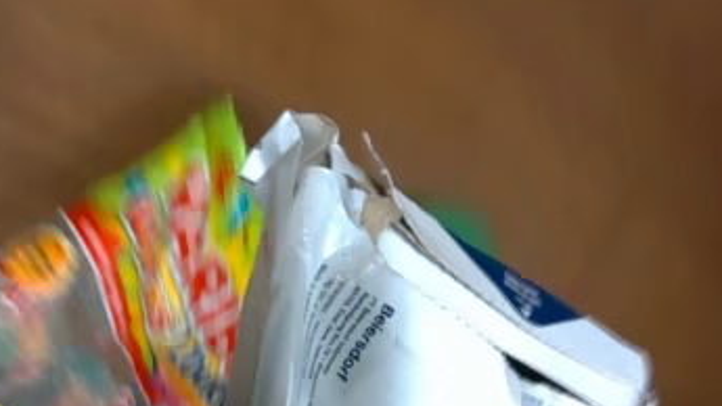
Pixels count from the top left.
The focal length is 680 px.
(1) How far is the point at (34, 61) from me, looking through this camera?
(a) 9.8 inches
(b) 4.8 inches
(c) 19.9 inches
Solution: (a)
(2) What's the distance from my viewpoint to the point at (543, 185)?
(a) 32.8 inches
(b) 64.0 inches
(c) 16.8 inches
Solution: (c)
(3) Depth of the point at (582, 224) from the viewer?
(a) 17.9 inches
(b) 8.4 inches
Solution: (a)
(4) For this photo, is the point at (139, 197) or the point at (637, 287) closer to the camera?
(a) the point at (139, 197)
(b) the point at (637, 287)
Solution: (a)
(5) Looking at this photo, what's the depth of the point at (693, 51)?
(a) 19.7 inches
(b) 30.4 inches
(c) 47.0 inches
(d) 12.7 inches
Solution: (a)
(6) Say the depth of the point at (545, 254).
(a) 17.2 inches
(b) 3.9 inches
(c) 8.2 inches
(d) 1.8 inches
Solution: (a)
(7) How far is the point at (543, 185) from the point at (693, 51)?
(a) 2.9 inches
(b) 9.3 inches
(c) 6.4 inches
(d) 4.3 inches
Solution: (c)
